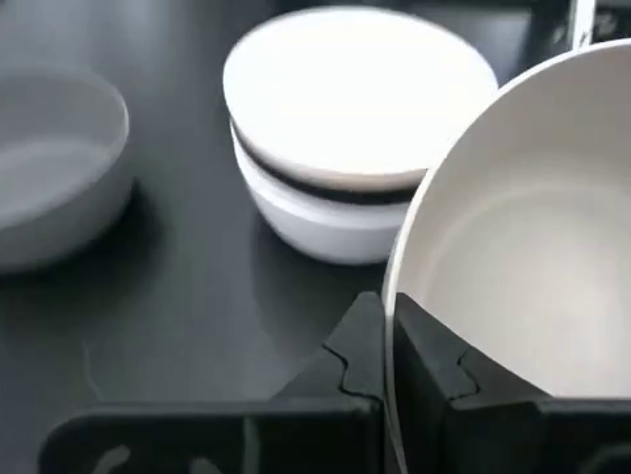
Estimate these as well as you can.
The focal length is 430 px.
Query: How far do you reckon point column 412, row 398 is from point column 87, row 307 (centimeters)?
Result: ~25.0 centimeters
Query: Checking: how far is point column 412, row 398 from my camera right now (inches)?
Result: ~3.0 inches
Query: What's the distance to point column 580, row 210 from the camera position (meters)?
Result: ~0.148 meters
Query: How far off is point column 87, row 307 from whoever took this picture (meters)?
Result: ~0.270 meters
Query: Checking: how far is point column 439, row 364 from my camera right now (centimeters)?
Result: ~6.7 centimeters
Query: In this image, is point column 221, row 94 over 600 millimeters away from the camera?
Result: no
